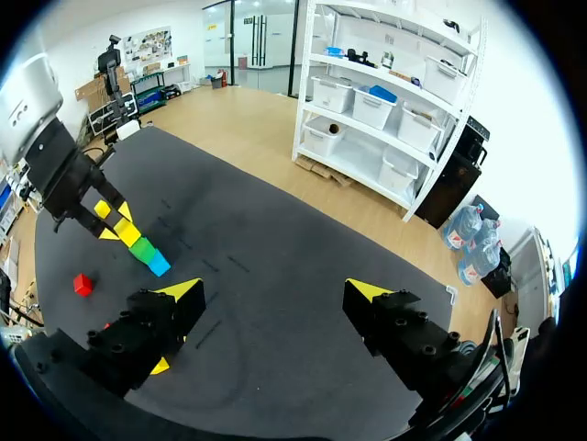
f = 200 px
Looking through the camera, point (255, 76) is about 3.0m away.
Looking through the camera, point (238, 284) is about 0.3m away.
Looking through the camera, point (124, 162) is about 0.5m away.
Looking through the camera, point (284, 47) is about 2.3m away.
